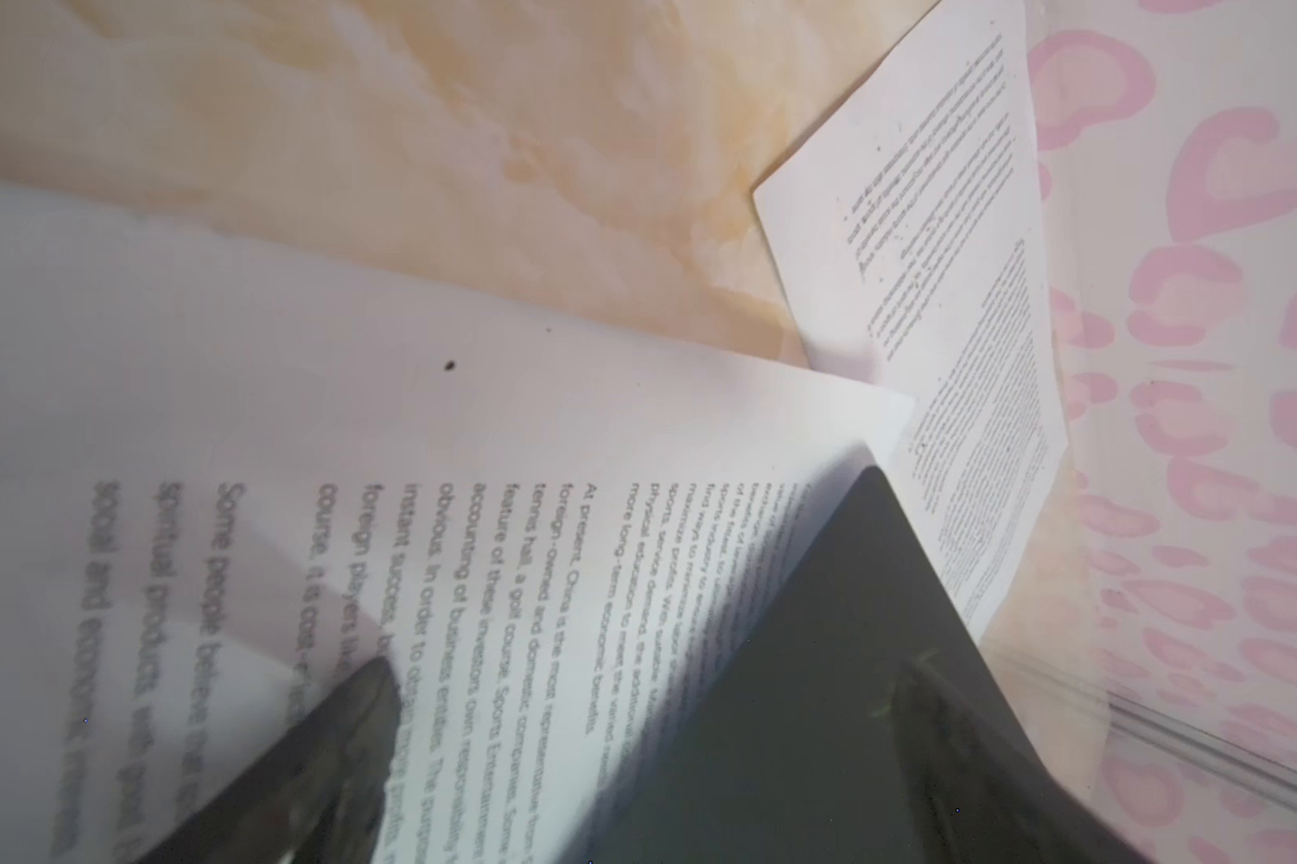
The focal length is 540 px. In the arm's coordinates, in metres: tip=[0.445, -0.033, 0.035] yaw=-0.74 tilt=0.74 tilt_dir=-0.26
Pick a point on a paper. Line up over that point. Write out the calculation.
Paper: pixel (898, 212)
Going straight down, the gripper lands at: (546, 618)
Error right in the image ≈ 0.149 m
Error up in the image ≈ 0.094 m
Image right, in the arm's axes = (cos(yaw), sin(yaw)) = (cos(-0.74), sin(-0.74)) = (0.738, -0.674)
Image up, in the arm's axes = (-sin(yaw), cos(yaw)) = (0.674, 0.738)
Move = error right * image right + error up * image up = 0.149 * (0.738, -0.674) + 0.094 * (0.674, 0.738) = (0.173, -0.031) m
Goal = tip + move = (0.445, -0.033) + (0.173, -0.031) = (0.618, -0.064) m
Length of the move = sqrt(0.173^2 + (-0.031)^2) = 0.176 m
Lined up to begin with (within 0.02 m)? 0.176 >= 0.02, so no
